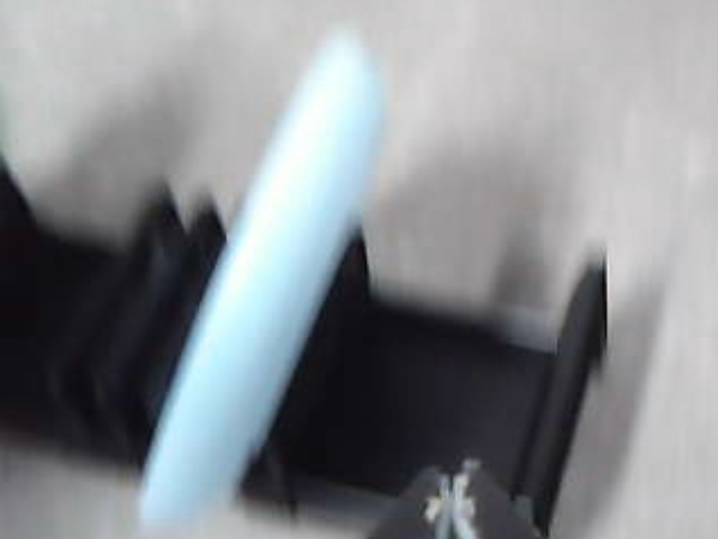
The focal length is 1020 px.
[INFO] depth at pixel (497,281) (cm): 50.8
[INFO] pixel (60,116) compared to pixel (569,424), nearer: pixel (569,424)
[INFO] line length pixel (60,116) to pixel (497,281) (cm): 29.5
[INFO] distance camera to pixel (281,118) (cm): 60.2
